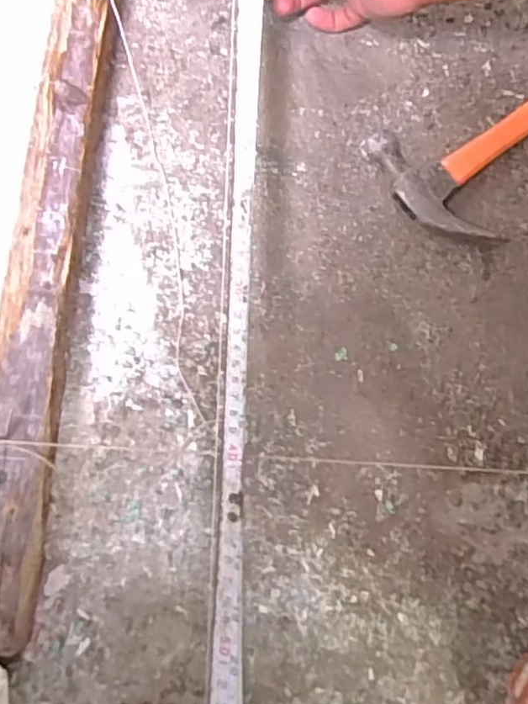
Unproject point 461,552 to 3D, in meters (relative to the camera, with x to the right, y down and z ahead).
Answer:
(0.132, 0.130, 0.458)

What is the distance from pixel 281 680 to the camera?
442 mm

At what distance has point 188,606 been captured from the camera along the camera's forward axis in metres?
0.443

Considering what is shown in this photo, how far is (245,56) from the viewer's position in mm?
422

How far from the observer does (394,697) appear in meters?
0.445

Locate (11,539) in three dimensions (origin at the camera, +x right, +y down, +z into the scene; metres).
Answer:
(-0.156, 0.113, 0.408)

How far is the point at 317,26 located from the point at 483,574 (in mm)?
424

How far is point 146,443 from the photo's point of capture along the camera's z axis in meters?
0.460

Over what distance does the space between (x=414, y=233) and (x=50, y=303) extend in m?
0.274

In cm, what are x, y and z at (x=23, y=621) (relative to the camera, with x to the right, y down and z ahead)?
(-14.8, 16.1, 41.3)

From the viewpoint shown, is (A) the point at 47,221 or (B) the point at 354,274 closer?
(A) the point at 47,221

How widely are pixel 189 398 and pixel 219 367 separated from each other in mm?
31

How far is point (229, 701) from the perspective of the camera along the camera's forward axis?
0.368 meters

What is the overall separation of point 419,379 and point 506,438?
0.072 metres

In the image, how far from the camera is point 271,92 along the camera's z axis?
1.603 feet

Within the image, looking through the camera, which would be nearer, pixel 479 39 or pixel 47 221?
pixel 47 221

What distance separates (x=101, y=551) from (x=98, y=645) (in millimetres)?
54

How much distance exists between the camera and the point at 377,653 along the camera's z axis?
449 mm

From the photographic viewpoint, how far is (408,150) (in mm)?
489

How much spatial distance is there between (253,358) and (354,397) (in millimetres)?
77
